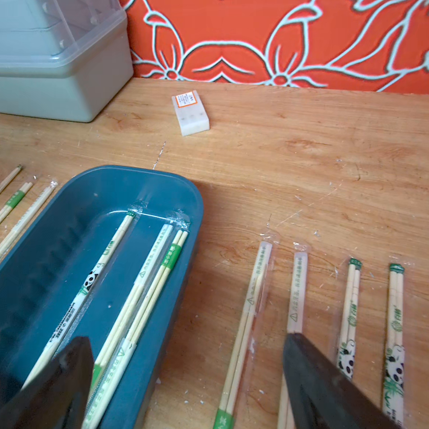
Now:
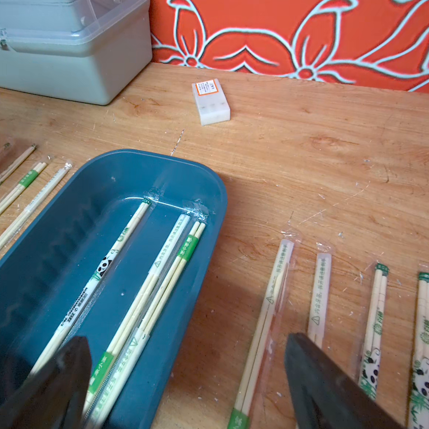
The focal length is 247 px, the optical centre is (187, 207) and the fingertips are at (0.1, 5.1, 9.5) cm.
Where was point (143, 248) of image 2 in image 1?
[128, 260]
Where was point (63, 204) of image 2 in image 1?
[48, 223]
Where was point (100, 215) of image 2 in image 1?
[86, 231]
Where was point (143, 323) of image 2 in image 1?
[129, 333]
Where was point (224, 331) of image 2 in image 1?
[208, 334]
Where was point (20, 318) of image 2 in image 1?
[9, 338]
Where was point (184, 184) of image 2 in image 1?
[166, 195]
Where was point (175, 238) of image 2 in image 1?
[159, 248]
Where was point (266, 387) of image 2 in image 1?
[249, 386]
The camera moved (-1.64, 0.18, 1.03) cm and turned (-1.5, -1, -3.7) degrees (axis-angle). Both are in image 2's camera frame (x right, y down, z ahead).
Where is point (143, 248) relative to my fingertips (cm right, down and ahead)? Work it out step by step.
Match in image 1: (128, 260)
Lens distortion: small
With the camera's turn undone = (128, 260) rotated by (1.5, 1, 3.7) degrees = (130, 249)
Parallax in x = 130 - 143 = -13 px
Pixels from centre = 130 - 187 = -57 px
Depth = (focal length * move right - pixels from centre * move ahead) / parallax = (247 * (-1.64) - (-57) * 1.03) / (-13) = (-405.08 - (-58.71)) / (-13) = -346.37 / (-13) = 26.6 cm
Right of the camera: about -4.8 cm
Down from the camera: about 4.2 cm
From the fingertips = (right, down, depth) - fingertips = (-4.8, 4.2, 26.6) - (0.1, 5.1, 9.5) = (-4.9, -0.9, 17.1) cm
Between the fingers? no
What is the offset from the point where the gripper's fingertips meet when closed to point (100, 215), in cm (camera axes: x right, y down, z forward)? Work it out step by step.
Match in image 1: (86, 231)
Lens distortion: small
With the camera's turn undone = (86, 231) rotated by (1.5, 1, 3.7) degrees = (90, 218)
Parallax in x = 90 - 100 = -10 px
Pixels from centre = 90 - 187 = -97 px
Depth = (focal length * move right - pixels from centre * move ahead) / parallax = (247 * (-1.64) - (-97) * 1.03) / (-10) = (-405.08 - (-99.91)) / (-10) = -305.17 / (-10) = 30.5 cm
Right of the camera = (x - centre x) * depth / focal length = (100 - 187) * 30.5 / 247 = -10.7 cm
Down from the camera = (y - centre y) * depth / focal length = (215 - 207) * 30.5 / 247 = 1.0 cm
From the fingertips = (right, down, depth) - fingertips = (-10.7, 1.0, 30.5) - (0.1, 5.1, 9.5) = (-10.8, -4.1, 21.0) cm
Between the fingers? no
